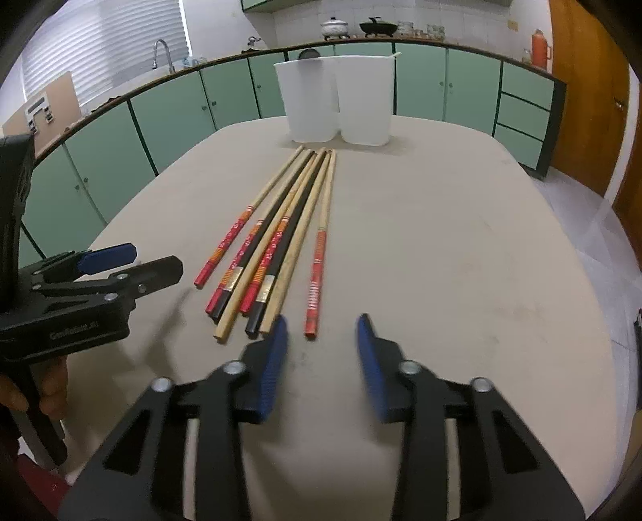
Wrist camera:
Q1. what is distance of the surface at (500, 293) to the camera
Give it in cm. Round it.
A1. 13 cm

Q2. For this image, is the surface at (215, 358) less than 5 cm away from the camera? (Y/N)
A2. N

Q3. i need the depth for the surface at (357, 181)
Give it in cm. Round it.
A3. 23 cm

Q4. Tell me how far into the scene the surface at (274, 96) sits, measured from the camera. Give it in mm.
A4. 1645 mm

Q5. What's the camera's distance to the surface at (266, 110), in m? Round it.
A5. 1.65 m

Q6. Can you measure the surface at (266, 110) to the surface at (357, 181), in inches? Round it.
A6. 74 in

